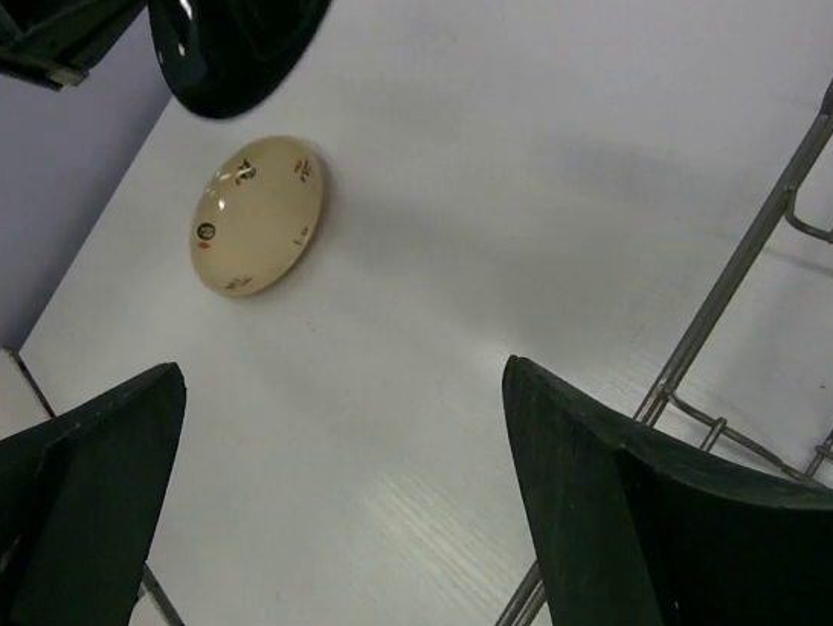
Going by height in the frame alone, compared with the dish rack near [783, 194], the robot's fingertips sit lower.
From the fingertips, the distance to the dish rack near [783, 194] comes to 9.3 inches.
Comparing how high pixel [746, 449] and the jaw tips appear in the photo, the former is lower.
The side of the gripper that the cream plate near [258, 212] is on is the left.
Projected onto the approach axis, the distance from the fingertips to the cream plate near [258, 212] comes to 12.6 inches.
